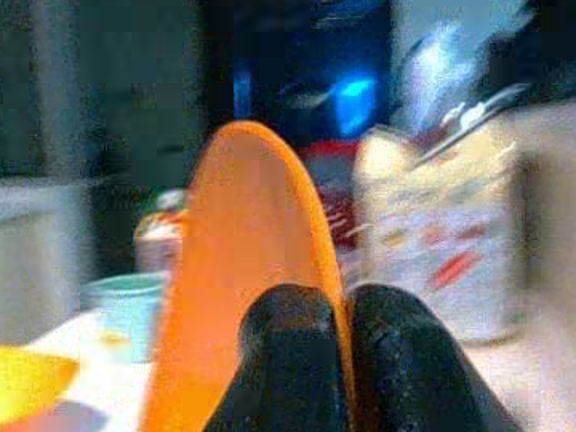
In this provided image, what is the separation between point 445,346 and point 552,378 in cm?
54.4

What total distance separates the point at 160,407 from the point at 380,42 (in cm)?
70.0

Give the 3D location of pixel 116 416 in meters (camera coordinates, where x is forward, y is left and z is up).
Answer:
(0.554, 0.149, -0.174)

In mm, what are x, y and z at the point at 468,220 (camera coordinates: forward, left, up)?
(630, -173, -5)

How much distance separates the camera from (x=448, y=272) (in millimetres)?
639

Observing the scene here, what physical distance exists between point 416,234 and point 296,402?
1.927 ft

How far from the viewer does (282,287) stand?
0.094 m

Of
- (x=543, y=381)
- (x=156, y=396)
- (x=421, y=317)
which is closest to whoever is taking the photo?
(x=421, y=317)

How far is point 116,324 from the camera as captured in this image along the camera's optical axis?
64.9 centimetres

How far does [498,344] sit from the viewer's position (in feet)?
2.137

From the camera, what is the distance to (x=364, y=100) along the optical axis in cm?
86.7

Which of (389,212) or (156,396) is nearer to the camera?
(156,396)

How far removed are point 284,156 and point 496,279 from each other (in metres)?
0.535

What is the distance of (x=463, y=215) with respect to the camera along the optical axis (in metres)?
0.630

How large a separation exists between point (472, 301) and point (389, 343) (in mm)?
593

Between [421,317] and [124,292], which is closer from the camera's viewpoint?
[421,317]

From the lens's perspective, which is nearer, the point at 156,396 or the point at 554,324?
the point at 156,396

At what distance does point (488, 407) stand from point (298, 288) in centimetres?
3.5

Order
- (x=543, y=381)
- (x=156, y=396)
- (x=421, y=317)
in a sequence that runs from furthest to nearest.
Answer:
(x=543, y=381)
(x=156, y=396)
(x=421, y=317)

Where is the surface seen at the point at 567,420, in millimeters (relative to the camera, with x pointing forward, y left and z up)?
(480, -209, -153)

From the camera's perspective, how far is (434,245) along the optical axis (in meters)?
0.637

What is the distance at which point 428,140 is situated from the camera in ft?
2.339

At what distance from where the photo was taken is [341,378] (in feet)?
0.235
